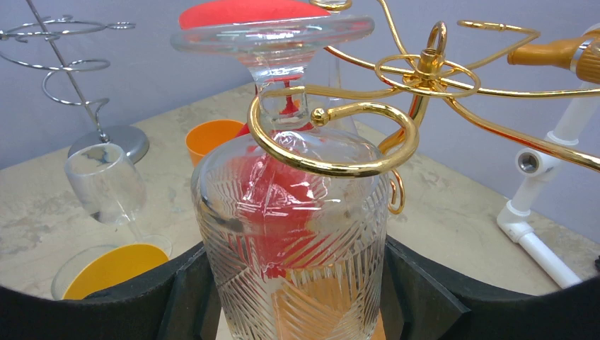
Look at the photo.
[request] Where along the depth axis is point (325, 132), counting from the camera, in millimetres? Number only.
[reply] 98
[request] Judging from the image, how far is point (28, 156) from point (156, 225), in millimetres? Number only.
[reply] 372
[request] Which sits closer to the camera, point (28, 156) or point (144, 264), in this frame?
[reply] point (144, 264)
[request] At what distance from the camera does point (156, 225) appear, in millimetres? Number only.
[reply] 491
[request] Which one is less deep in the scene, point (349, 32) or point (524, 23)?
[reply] point (349, 32)
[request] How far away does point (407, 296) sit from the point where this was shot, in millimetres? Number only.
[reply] 90
